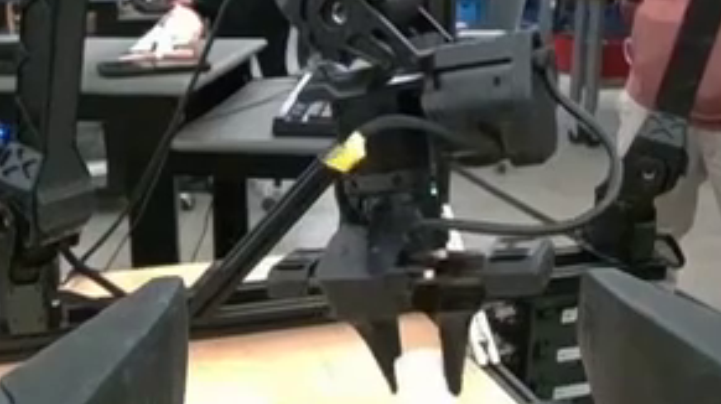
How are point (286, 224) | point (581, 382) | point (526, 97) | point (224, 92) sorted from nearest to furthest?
point (526, 97) < point (286, 224) < point (581, 382) < point (224, 92)

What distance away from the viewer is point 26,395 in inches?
2.74

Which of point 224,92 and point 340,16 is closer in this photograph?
point 340,16

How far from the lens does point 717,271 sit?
3.250m

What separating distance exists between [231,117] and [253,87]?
25.5 centimetres

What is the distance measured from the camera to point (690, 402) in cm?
8.4

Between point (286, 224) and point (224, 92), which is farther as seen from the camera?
point (224, 92)

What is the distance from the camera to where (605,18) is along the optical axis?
5.074 meters

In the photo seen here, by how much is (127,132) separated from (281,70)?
0.631 metres

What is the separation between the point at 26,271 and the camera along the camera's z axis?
660mm

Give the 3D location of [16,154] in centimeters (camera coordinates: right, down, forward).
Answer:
(-27.6, -3.7, 62.2)

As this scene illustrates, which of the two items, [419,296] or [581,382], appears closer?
[419,296]

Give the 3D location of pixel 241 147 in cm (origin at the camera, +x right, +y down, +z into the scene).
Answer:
(-17.3, -7.9, 114.6)

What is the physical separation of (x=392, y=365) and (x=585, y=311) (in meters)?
0.448

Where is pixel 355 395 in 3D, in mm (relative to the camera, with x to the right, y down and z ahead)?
(-5, 151, 639)

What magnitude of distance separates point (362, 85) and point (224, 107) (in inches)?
37.64

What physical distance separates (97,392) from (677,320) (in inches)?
2.35

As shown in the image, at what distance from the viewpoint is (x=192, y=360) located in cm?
67.8

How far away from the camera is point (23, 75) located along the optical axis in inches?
23.46

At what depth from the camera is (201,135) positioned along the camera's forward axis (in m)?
1.196

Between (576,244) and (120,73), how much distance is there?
732 millimetres

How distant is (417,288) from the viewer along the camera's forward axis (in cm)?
50.0

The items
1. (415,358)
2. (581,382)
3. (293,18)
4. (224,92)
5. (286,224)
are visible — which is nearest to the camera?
(293,18)
